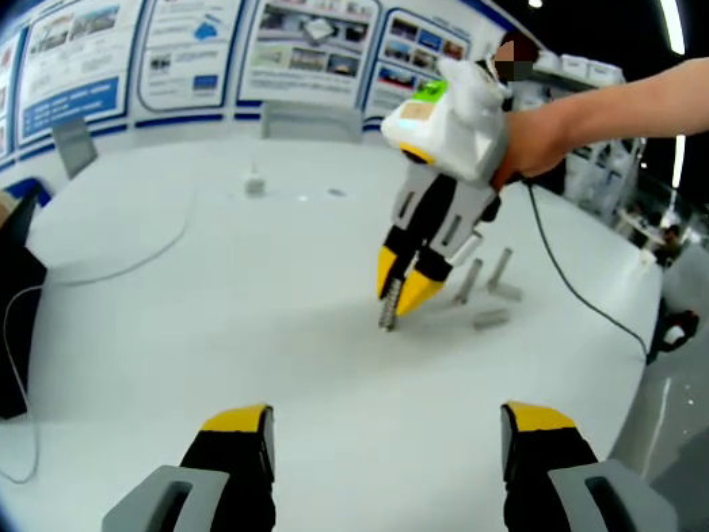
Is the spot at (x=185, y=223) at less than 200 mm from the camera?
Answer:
no
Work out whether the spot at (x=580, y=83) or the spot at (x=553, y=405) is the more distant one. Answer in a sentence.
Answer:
The spot at (x=580, y=83), it's more distant.
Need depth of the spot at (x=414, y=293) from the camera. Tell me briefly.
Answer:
About 226 mm from the camera.
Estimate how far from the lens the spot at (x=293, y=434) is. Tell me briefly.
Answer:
Around 166 mm.
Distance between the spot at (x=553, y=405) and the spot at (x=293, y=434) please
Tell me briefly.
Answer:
Roughly 235 mm in a straight line.
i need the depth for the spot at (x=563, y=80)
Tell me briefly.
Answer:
Roughly 1682 mm from the viewpoint.
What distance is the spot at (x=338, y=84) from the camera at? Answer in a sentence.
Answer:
It's 1918 mm away.
